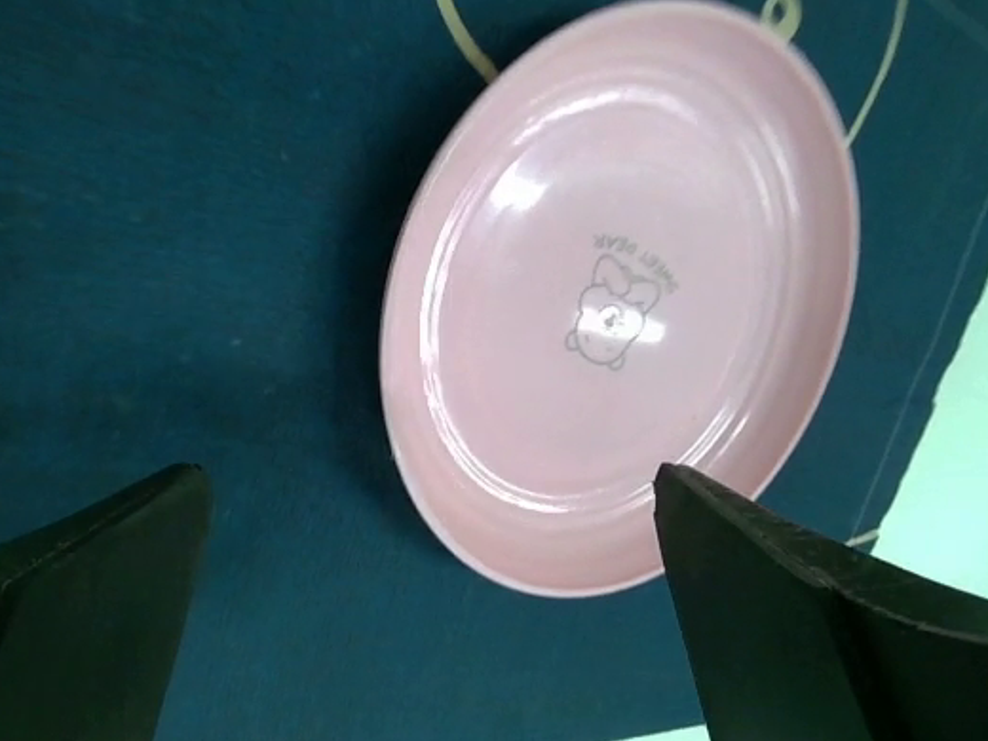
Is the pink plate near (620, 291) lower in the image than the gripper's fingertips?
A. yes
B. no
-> B.
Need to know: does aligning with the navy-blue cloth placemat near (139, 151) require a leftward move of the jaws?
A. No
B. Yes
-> B.
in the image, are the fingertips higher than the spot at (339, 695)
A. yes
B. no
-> A.
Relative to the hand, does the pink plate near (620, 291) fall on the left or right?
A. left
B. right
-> B.
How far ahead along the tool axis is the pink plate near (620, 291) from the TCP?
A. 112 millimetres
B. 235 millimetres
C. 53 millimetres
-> A.
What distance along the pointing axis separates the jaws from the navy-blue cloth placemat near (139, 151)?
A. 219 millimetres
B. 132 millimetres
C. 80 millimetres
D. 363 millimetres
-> C.
